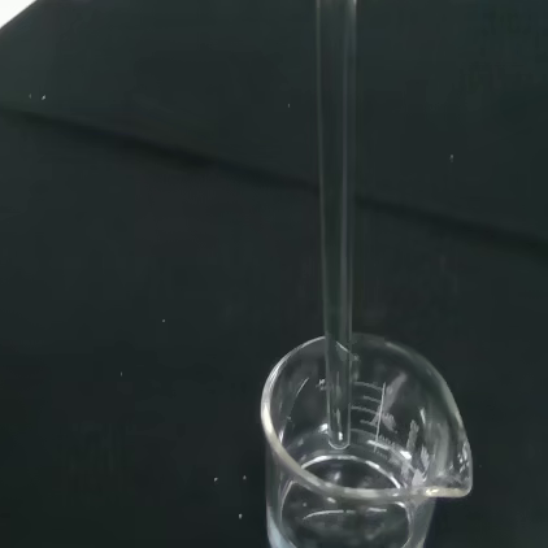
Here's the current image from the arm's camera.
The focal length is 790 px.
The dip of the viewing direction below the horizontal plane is 47 deg.
